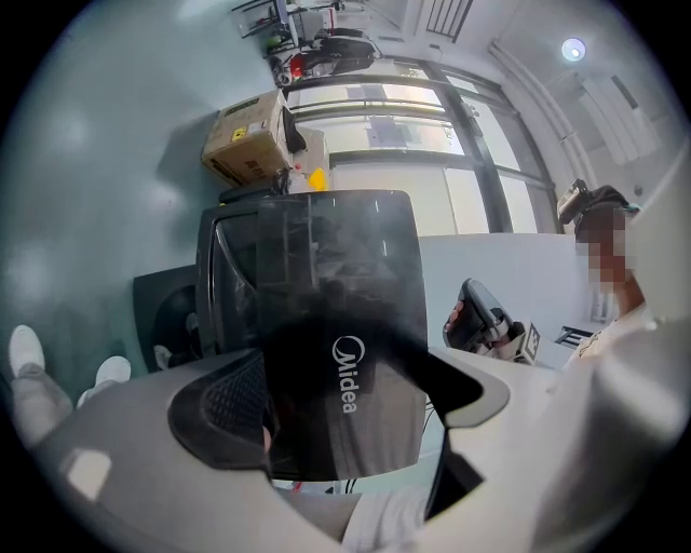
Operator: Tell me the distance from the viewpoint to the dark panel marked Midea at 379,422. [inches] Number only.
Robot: 3.4
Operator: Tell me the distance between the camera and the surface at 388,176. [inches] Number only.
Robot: 59.9
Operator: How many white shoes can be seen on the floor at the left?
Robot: Two white shoes can be seen there.
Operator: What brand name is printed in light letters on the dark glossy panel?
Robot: Midea
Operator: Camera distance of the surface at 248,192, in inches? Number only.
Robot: 32.9
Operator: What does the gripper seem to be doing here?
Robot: It seems to be handling a dark, glossy appliance.
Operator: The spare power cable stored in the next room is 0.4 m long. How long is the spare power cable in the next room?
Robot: 0.4 m
